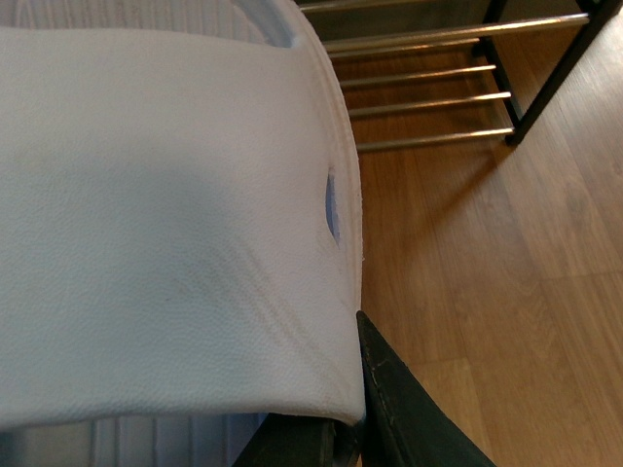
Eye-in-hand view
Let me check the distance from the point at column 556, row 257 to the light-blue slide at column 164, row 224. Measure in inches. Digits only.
22.7
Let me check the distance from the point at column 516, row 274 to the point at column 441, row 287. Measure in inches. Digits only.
4.0
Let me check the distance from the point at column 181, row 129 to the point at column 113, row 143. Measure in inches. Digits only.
0.4
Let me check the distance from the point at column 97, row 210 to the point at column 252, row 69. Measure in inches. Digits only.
1.7
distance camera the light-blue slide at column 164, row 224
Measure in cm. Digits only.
6.1
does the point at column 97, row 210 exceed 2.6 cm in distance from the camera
yep
